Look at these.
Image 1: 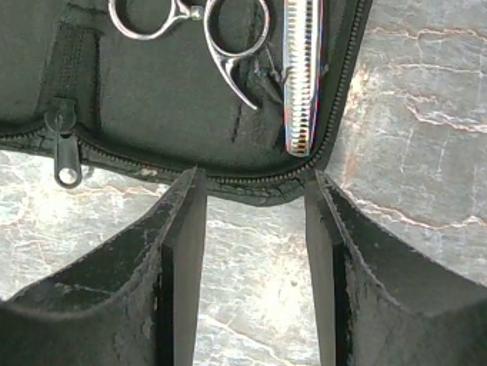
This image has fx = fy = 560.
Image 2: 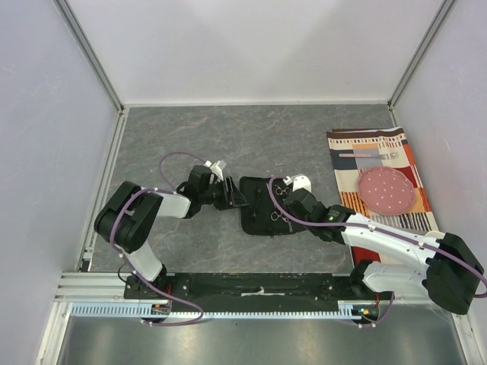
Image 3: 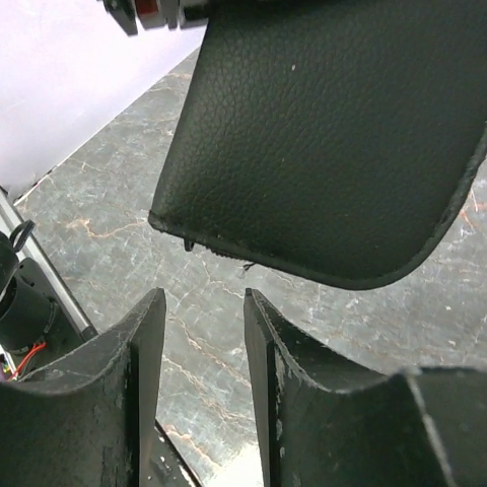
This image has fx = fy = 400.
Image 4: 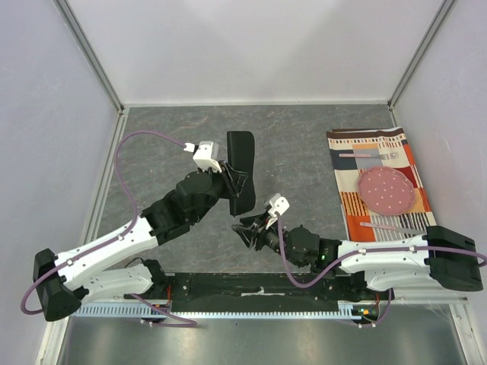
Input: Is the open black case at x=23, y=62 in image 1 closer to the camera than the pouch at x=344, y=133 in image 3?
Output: no
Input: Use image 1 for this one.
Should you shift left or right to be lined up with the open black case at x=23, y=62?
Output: left
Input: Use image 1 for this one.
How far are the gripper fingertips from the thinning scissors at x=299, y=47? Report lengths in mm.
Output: 70 millimeters
